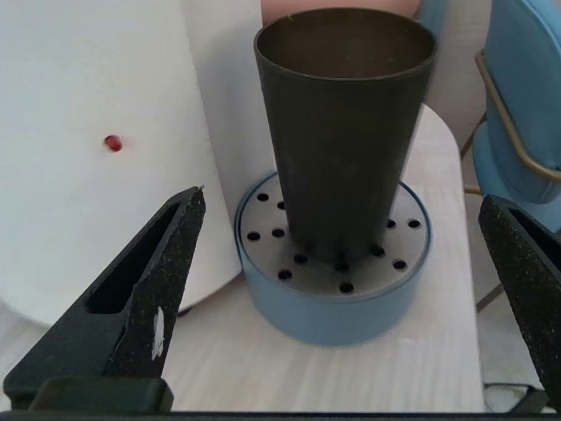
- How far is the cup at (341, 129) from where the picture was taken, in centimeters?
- The depth is 15.4 centimeters.
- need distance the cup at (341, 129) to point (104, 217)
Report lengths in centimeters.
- About 11.6 centimeters apart.
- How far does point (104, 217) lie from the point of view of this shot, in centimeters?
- It's about 18.2 centimeters away.
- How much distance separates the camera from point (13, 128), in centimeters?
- Depth: 14.7 centimeters.
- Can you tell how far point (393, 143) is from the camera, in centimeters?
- I'd estimate 16.7 centimeters.
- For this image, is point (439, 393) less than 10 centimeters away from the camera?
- No
